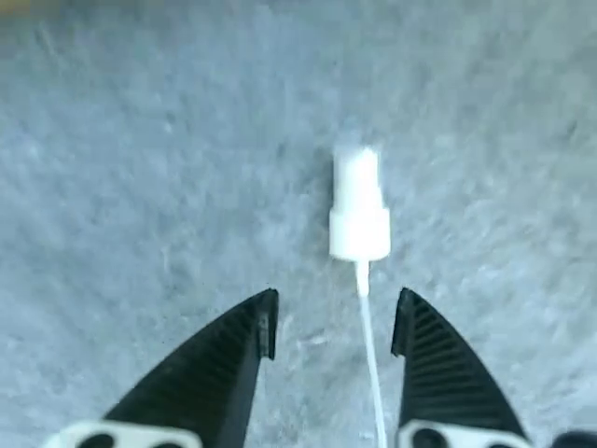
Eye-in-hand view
Okay, pixel (x=381, y=406) versus pixel (x=271, y=179): which one's closer to the camera?
[A] pixel (x=381, y=406) [B] pixel (x=271, y=179)
B
Are the camera and pixel (x=127, y=202) separated by more than 40cm?
[A] No [B] Yes
A
For the log: distance between pixel (x=466, y=364) and pixel (x=127, y=202)?
[A] 13.3cm [B] 6.9cm
A
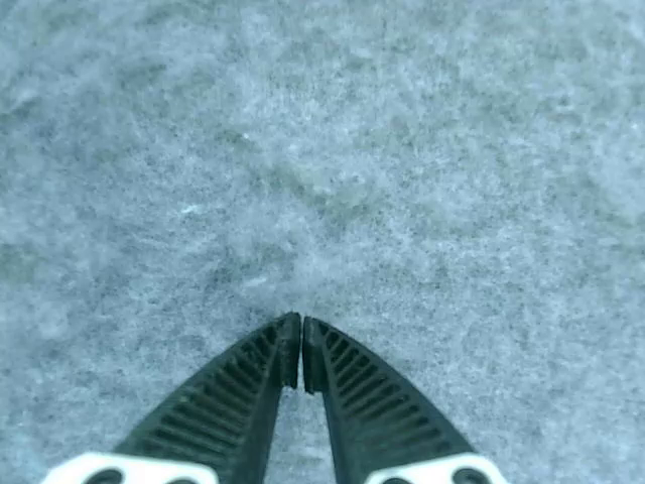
Okay, pixel (x=588, y=436) versus pixel (x=421, y=26): which one's closer to the camera?
[A] pixel (x=421, y=26) [B] pixel (x=588, y=436)
B
Are the camera and pixel (x=340, y=116) separated by more than 20cm?
[A] No [B] Yes
A
For the log: distance between pixel (x=233, y=221) and pixel (x=382, y=247)?
[A] 16.0cm [B] 29.8cm [C] 4.6cm [D] 8.6cm
C
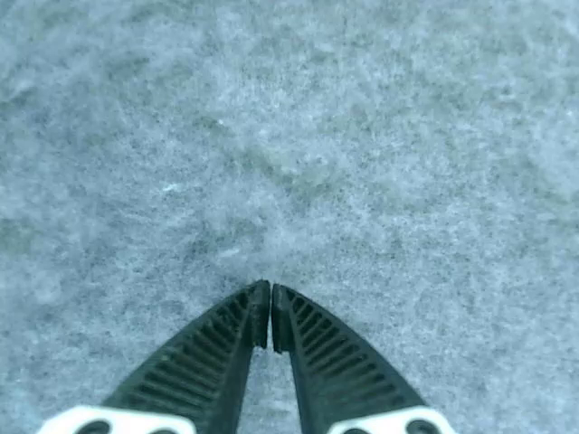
Are the camera and pixel (x=17, y=41) separated by more than 25cm?
[A] No [B] Yes
A
For the log: distance between pixel (x=486, y=295) and pixel (x=376, y=269)?
[A] 2.1cm [B] 6.1cm [C] 3.6cm [D] 1.2cm
C
